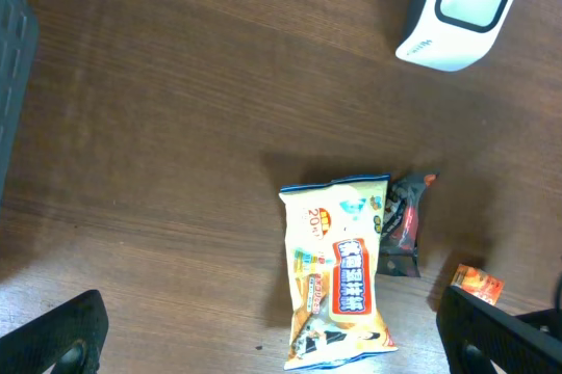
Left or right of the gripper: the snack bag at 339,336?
Should be right.
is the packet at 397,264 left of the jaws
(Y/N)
N
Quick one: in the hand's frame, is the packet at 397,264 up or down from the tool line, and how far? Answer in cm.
Move 19.4 cm down.
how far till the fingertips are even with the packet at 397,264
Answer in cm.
The packet at 397,264: 26.0 cm.
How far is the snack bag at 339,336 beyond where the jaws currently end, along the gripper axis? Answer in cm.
Close to 18.3 cm.
